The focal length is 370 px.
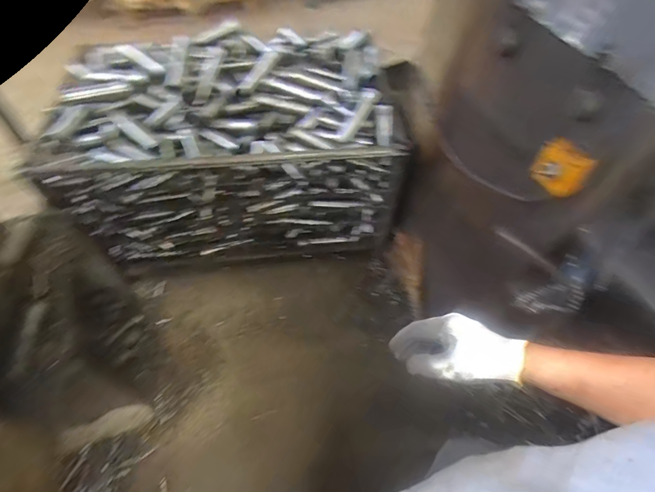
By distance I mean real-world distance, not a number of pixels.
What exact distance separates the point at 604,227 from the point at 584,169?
0.842 feet

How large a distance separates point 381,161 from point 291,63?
427 millimetres

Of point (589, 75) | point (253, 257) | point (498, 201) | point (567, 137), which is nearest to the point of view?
point (589, 75)

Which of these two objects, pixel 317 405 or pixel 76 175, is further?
pixel 317 405

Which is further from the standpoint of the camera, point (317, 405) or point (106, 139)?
point (317, 405)

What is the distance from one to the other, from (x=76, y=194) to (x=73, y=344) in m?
0.437

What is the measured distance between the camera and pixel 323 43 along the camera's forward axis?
1230 millimetres

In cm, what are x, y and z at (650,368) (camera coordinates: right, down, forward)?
(32.9, 12.5, 37.4)

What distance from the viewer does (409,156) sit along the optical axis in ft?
3.676

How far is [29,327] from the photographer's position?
2.561 ft

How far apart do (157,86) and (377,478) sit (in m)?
1.453

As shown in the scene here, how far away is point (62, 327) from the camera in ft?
2.759

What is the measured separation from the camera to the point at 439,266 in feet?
3.897

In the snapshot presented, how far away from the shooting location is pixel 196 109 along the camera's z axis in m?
1.161

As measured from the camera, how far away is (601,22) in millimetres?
627

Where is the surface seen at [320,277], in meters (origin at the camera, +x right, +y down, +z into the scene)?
(-0.030, 0.130, 1.531)

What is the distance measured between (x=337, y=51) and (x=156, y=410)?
132.0 centimetres

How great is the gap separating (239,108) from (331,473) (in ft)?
4.190

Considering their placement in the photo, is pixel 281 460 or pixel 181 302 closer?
pixel 281 460

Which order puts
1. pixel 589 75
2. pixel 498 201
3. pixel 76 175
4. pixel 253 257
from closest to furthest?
pixel 589 75 < pixel 498 201 < pixel 76 175 < pixel 253 257

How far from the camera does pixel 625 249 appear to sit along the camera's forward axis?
781 mm

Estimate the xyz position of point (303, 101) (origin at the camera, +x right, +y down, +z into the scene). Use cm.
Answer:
(-7.7, -47.2, 120.1)

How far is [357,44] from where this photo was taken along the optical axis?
127.4 centimetres
